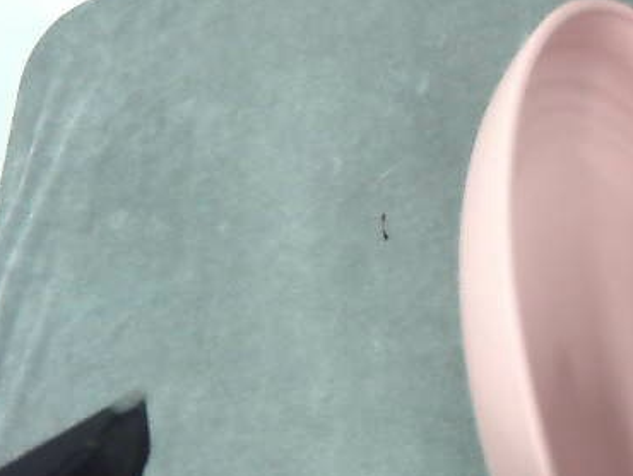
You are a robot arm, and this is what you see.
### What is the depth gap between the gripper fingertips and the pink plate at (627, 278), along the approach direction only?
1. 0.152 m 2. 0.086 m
2. 0.086 m

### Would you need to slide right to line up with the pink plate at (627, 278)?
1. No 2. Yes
2. Yes

